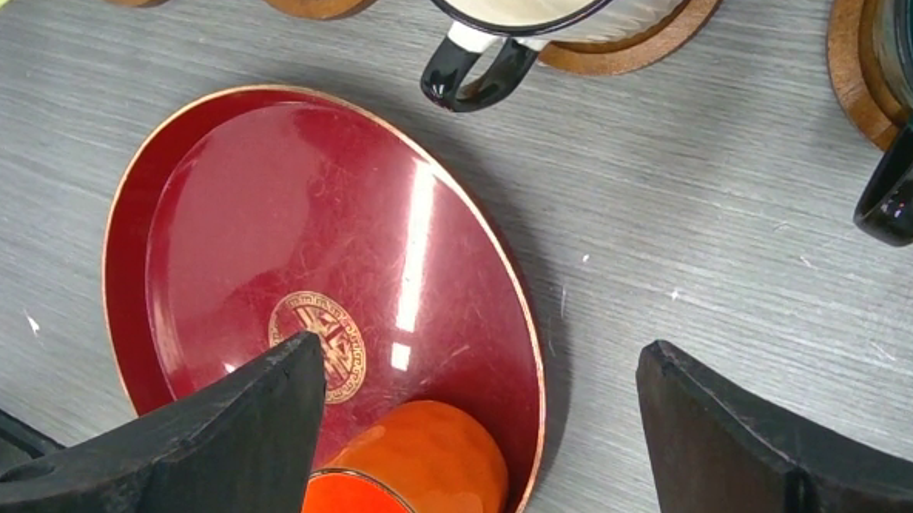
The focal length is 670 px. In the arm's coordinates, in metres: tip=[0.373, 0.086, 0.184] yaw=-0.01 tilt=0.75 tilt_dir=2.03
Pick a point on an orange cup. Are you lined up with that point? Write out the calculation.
Orange cup: pixel (403, 502)
Where the gripper would land, going straight down: (632, 232)
Offset right in the picture ≈ -0.077 m
Offset up in the picture ≈ -0.110 m
Picture right, in the arm's axes = (cos(yaw), sin(yaw)) = (cos(-0.01), sin(-0.01)) = (1.000, -0.010)
Picture up, in the arm's axes = (-sin(yaw), cos(yaw)) = (0.010, 1.000)
Move = offset right * picture right + offset up * picture up = -0.077 * (1.000, -0.010) + (-0.110) * (0.010, 1.000) = (-0.078, -0.109) m
Target = tip + move = (0.373, 0.086) + (-0.078, -0.109) = (0.295, -0.023) m
Distance to move = sqrt((-0.078)^2 + (-0.109)^2) = 0.134 m
Lined up (within 0.02 m)? 0.134 >= 0.02, so no
